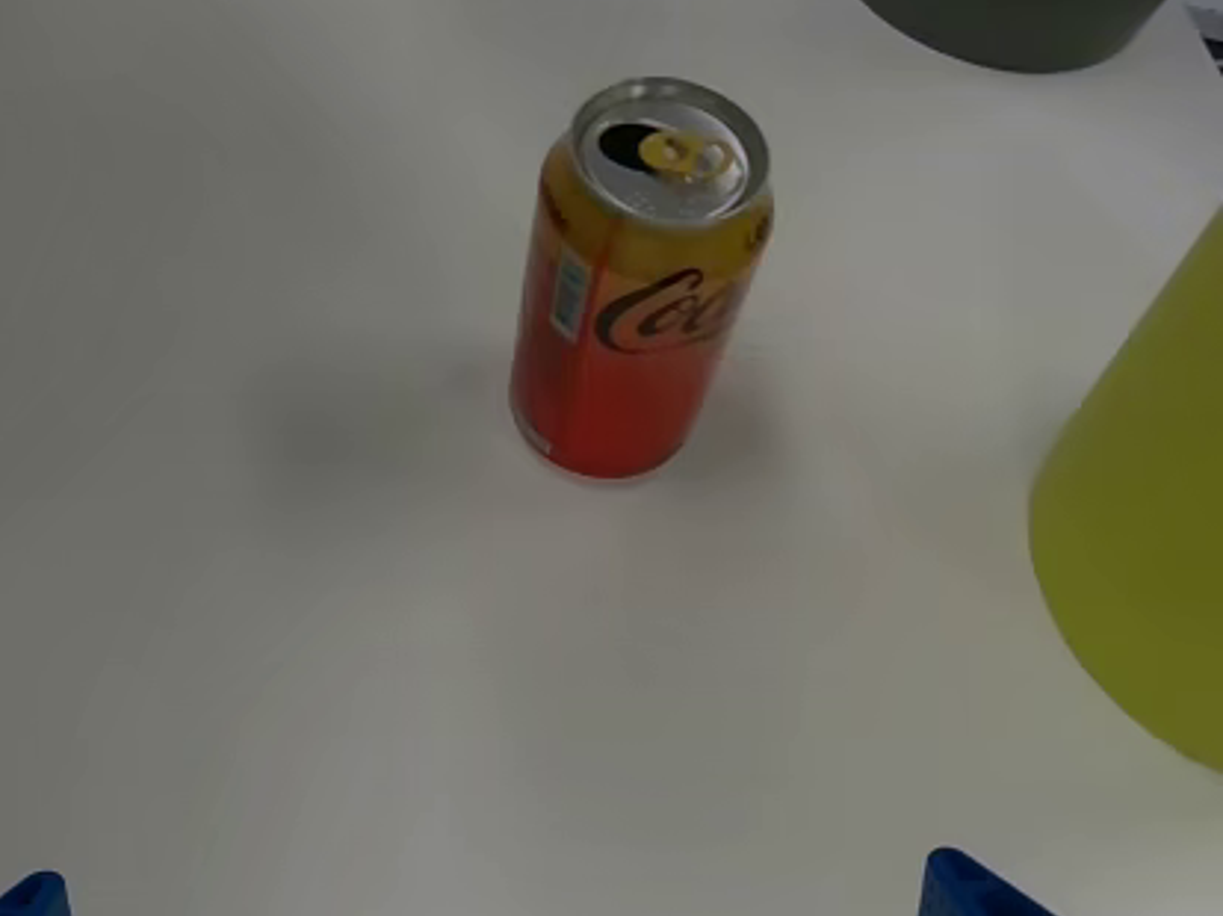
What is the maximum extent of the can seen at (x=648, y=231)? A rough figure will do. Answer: Approximately 13 cm.
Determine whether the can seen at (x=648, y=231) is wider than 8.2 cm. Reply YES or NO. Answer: NO.
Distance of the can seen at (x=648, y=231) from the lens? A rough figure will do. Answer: Approximately 30 cm.
